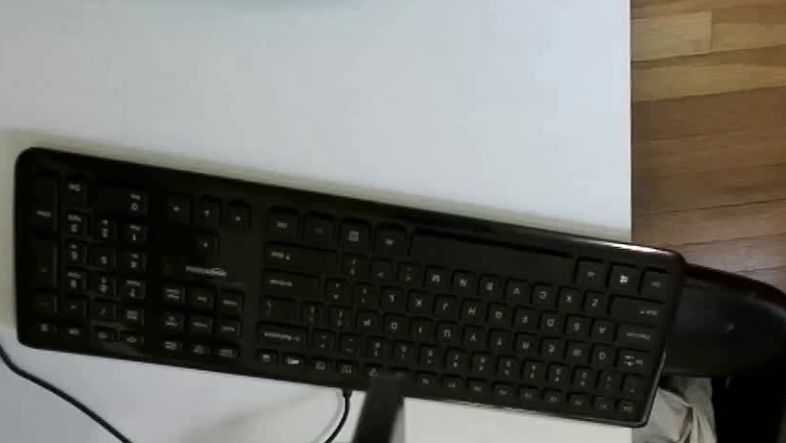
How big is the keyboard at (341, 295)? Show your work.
True size ~ 44.9 cm
Edge pixels: (14, 244), (663, 346)
Apparent size = sqrt((663 - 14)**2 + (346 - 244)**2) = 657 px
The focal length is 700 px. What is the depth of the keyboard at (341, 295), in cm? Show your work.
Distance = focal length * true size / apparent size = 700 * 44.9 / 657 = 47.8 cm
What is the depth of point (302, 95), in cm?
45.2
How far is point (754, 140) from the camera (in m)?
1.32
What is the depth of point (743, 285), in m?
0.58
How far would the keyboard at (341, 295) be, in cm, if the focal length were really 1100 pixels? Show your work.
Distance = focal length * true size / apparent size = 1100 * 44.9 / 657 = 75.2 cm
